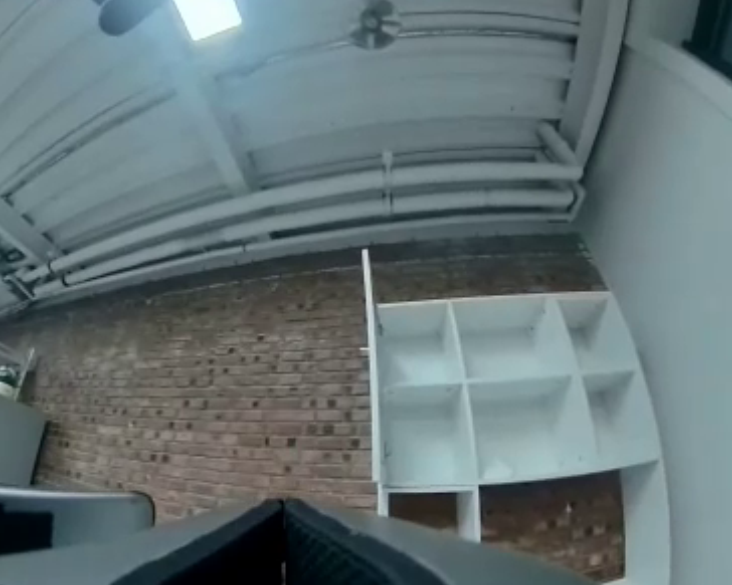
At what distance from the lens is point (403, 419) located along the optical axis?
1.08m

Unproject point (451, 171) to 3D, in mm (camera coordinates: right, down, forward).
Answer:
(381, -527, 1360)

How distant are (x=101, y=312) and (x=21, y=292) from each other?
1011 mm

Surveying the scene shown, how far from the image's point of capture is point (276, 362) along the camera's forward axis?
52.15 inches

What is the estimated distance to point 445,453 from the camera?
99.8 cm

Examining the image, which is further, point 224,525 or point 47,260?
point 47,260

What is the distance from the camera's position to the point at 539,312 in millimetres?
1170

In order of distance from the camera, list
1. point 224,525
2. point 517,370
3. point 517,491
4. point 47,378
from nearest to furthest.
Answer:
point 224,525
point 517,491
point 517,370
point 47,378

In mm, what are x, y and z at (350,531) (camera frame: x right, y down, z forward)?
(-1, 72, 75)

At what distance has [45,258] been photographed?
4.960 ft

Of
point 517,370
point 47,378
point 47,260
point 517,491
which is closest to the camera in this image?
point 517,491

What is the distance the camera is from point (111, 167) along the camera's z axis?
1409mm

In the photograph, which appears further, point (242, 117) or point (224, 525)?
point (242, 117)

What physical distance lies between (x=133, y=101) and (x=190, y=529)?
1.88 meters

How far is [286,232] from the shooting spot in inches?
63.56

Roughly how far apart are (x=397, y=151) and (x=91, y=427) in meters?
2.29

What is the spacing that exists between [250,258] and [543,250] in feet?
5.38

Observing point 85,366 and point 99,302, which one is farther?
point 99,302

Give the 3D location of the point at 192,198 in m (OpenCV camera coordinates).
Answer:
(-1.047, -0.640, 1.708)

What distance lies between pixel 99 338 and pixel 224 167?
1.38 meters

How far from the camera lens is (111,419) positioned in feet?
3.78

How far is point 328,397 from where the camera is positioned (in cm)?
121.9

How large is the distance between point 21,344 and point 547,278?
150.57 inches
